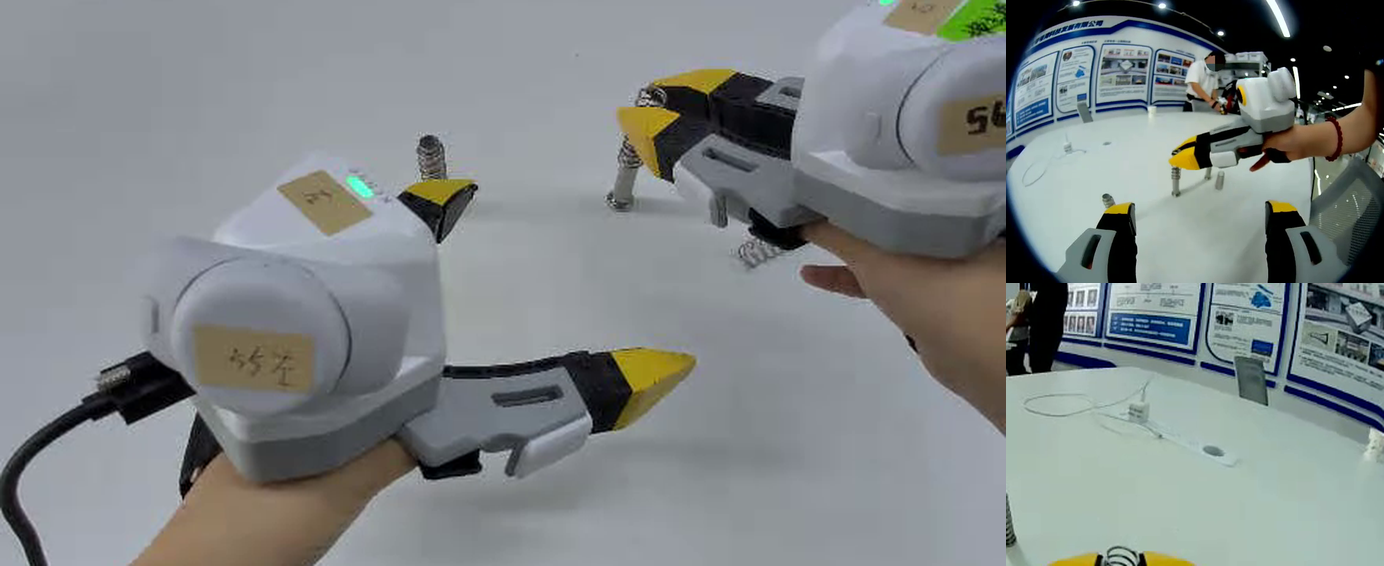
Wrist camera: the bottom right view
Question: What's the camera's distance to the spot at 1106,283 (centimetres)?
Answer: 260.9 cm or so.

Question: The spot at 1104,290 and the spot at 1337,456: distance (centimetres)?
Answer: They're about 295.0 cm apart.

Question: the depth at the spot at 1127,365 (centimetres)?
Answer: Depth: 274.3 cm.

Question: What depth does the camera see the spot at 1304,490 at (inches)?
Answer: About 15.8 in.

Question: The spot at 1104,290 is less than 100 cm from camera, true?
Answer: no

